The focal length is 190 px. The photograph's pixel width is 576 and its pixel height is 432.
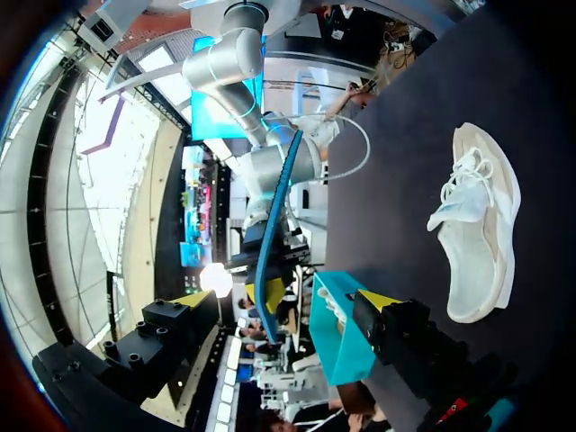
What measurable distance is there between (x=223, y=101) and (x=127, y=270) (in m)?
5.75

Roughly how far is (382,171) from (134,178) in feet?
18.49

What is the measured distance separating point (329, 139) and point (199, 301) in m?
1.50

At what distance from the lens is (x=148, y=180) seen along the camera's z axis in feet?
14.20

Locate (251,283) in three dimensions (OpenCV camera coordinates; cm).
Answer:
(-4.4, 8.1, 23.0)

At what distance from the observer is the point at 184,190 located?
5.65 meters

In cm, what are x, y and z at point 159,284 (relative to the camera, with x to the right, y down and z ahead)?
(-383.4, 195.7, 460.9)

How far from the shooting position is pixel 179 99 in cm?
290.8

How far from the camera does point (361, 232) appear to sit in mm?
653

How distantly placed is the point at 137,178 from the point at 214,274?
3.42m

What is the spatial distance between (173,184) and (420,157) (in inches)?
249.73

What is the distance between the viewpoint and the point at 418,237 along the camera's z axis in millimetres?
355

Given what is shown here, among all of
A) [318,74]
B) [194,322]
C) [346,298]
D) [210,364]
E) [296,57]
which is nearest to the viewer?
[194,322]

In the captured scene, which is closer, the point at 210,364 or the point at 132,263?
the point at 132,263

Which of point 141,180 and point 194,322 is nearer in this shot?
point 194,322

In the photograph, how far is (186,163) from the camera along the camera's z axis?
5620mm

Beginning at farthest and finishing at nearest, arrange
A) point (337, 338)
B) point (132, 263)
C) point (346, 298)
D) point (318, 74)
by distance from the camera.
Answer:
point (132, 263)
point (318, 74)
point (337, 338)
point (346, 298)

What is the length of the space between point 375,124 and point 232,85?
448 millimetres

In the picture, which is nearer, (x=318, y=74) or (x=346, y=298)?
(x=346, y=298)

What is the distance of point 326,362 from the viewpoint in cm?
54.7

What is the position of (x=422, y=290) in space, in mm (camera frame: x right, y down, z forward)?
(301, 155, 321)

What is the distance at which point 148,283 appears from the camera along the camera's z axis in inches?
159.32

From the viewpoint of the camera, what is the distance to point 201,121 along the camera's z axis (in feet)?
4.64
